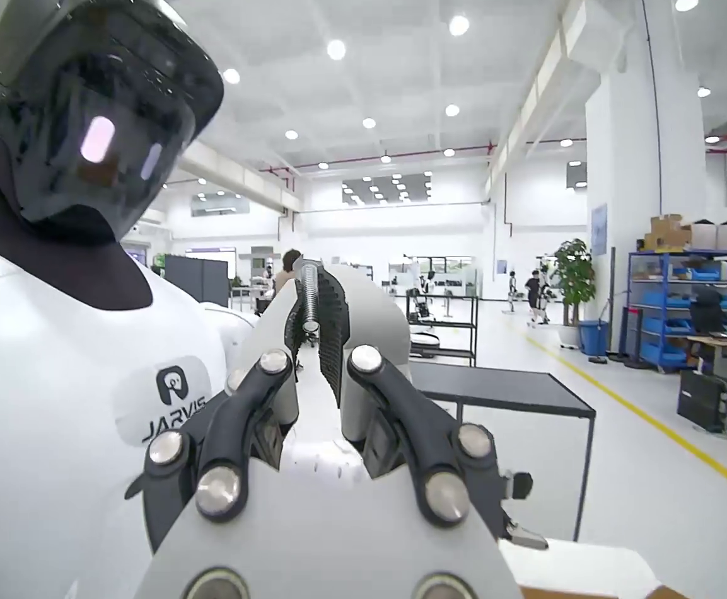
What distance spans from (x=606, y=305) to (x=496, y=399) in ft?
14.905

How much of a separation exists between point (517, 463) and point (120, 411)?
104.6 cm

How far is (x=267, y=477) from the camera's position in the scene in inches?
2.40

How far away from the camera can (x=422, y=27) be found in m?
3.624

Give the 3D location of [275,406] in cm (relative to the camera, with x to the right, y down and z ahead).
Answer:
(-2.5, 3.0, 8.3)

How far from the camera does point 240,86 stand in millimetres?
4235

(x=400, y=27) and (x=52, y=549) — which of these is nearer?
(x=52, y=549)

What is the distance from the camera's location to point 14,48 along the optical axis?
0.156m

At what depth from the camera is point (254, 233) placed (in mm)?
5958

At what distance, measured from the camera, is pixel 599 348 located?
446.5 centimetres

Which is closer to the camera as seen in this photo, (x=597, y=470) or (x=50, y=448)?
(x=50, y=448)

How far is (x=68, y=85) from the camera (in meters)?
0.180

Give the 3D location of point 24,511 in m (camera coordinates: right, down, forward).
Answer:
(-0.210, 0.134, 0.157)

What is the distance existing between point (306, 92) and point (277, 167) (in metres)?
2.336

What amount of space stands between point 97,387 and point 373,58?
5171 mm

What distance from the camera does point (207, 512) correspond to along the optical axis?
0.170 feet

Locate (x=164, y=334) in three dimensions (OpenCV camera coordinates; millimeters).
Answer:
(-192, 34, 273)

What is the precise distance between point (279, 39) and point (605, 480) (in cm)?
540.9

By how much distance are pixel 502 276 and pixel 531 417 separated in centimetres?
646.5

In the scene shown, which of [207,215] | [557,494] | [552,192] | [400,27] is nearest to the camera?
[557,494]

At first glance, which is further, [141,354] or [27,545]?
[141,354]

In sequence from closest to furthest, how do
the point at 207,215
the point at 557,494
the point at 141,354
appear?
the point at 141,354 < the point at 557,494 < the point at 207,215

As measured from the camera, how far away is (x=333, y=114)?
5.129 m
